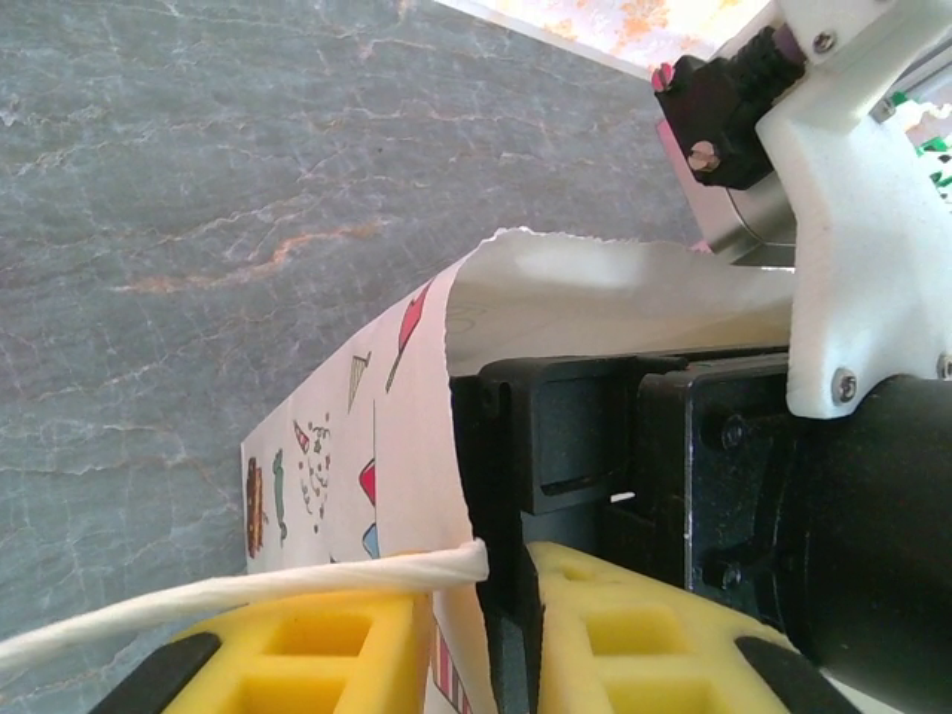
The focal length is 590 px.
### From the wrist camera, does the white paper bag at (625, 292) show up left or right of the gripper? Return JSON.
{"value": "right"}

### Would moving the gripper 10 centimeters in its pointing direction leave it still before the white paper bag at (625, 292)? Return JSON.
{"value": false}

